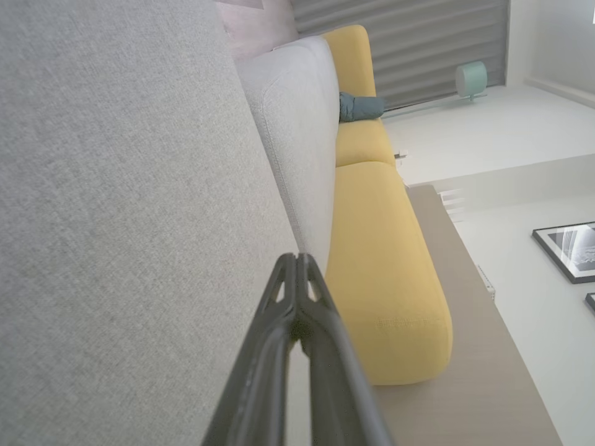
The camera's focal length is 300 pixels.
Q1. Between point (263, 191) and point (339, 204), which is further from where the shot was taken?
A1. Point (339, 204) sits farther back.

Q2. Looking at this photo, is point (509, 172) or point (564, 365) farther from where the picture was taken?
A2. I think point (509, 172).

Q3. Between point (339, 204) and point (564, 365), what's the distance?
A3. Straight line: 43.1 in.

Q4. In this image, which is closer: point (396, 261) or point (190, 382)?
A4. Point (190, 382) is nearer.

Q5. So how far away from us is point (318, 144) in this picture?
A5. 36.2 in from the camera.

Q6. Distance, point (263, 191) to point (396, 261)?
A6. It comes to 27.7 in.

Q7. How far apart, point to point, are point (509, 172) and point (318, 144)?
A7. My estimate is 63.6 in.

